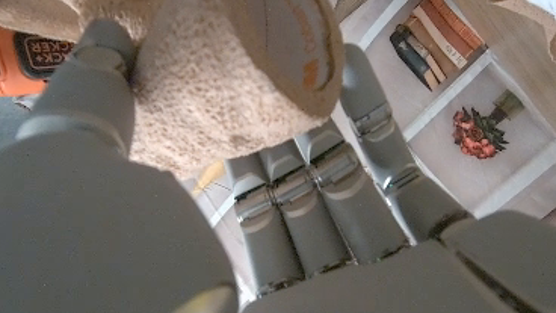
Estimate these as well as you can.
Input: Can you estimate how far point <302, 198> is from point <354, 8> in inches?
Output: 23.4
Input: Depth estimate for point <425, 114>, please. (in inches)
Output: 24.1
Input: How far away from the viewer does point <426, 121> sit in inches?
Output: 24.1
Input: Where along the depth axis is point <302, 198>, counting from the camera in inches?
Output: 4.7
